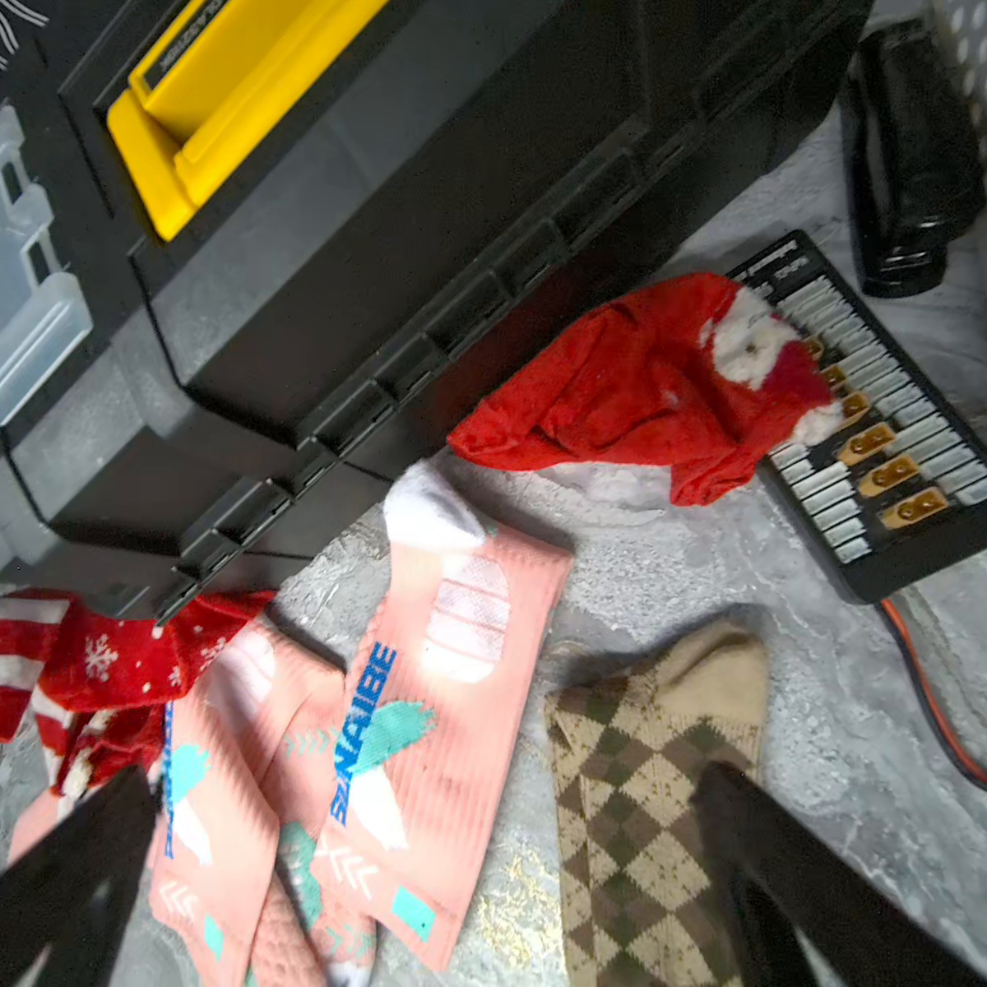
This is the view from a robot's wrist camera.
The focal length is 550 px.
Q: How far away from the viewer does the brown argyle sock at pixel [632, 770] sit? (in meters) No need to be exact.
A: 0.24
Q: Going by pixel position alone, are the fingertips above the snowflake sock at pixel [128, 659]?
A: No.
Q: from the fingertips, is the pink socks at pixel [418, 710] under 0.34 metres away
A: Yes.
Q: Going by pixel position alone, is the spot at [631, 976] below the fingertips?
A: Yes.
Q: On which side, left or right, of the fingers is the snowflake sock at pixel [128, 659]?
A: left
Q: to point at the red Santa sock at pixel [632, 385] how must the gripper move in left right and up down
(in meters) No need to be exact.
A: 0.09 to the right, 0.02 up
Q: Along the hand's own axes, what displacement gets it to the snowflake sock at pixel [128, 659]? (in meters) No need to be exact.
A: 0.17 to the left, 0.13 down, 0.17 forward
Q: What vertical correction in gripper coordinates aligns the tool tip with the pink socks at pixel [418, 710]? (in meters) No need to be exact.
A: 0.13 down
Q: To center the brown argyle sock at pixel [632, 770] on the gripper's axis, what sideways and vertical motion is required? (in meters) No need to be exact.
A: 0.09 to the right, 0.13 down
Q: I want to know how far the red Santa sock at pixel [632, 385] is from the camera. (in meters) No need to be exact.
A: 0.24
